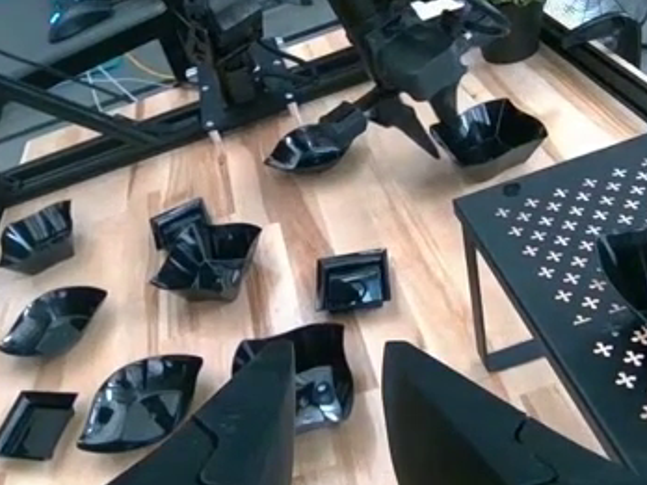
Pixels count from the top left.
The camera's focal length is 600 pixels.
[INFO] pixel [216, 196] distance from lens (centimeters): 67.8
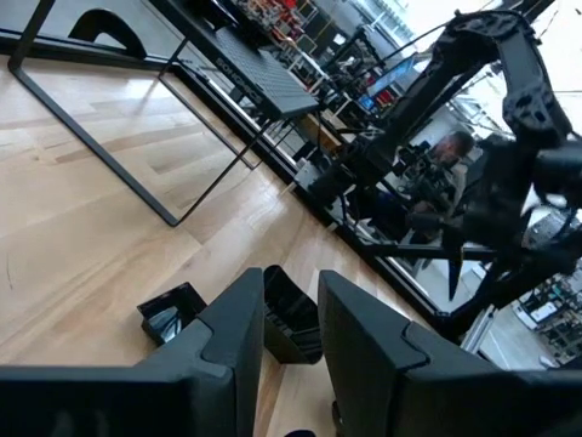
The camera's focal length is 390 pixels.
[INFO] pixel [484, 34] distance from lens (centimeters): 61.7
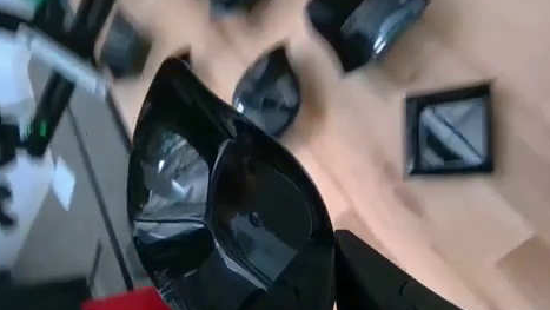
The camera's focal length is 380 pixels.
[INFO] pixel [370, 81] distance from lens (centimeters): 31.7
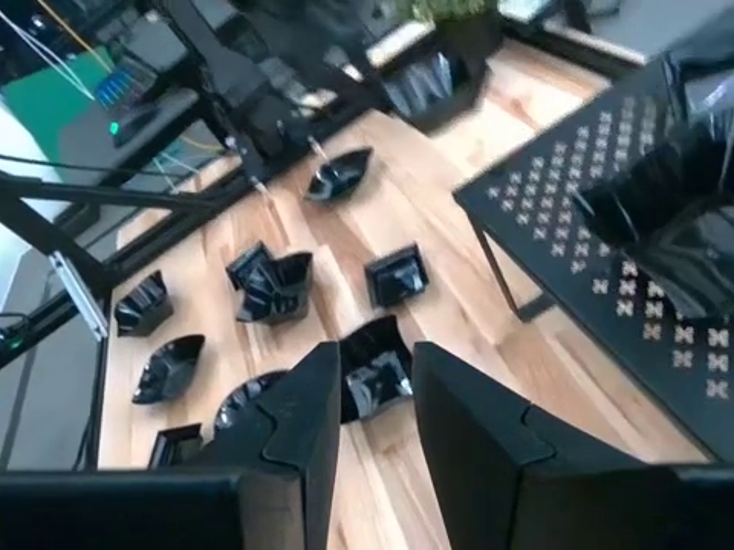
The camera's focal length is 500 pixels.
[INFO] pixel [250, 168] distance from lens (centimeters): 76.7
